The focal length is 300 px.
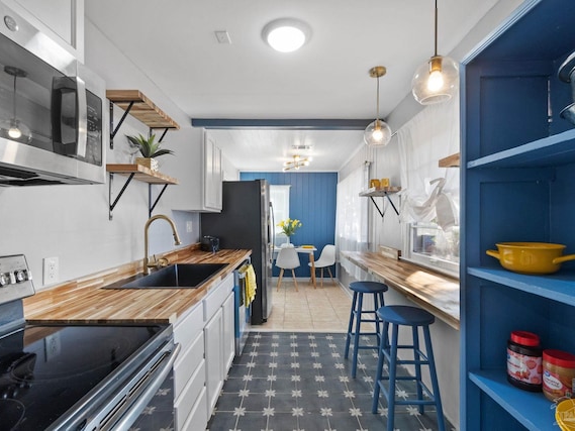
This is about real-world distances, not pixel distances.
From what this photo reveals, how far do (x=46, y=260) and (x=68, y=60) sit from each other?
92 cm

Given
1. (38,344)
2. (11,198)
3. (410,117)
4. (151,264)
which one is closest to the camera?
(38,344)

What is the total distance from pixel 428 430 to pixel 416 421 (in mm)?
93

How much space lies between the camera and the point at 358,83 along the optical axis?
2507 millimetres

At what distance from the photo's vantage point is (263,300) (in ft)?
11.8

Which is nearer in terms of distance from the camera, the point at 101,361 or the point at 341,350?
the point at 101,361

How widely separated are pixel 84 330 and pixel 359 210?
3744mm

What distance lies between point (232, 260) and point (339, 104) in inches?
72.6

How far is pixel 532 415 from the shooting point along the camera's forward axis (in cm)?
80

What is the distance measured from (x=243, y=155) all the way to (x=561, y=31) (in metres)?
4.59

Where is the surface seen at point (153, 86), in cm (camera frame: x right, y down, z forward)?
(-115, -110, 251)

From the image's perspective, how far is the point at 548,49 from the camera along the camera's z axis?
95 centimetres

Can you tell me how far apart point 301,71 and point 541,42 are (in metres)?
1.64

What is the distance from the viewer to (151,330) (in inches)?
41.6

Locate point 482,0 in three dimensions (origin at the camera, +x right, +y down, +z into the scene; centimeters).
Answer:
(102, -112, 156)

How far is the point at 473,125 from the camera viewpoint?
1033mm

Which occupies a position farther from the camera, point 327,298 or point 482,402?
point 327,298

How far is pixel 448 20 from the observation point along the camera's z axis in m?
1.73

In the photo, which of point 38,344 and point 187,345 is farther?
point 187,345

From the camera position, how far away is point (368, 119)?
11.1 feet

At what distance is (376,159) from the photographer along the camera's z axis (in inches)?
144

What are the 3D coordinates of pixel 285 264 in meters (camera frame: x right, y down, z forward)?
(-0.04, 0.88, 5.25)

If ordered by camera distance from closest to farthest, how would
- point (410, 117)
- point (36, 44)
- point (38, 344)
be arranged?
point (36, 44) → point (38, 344) → point (410, 117)
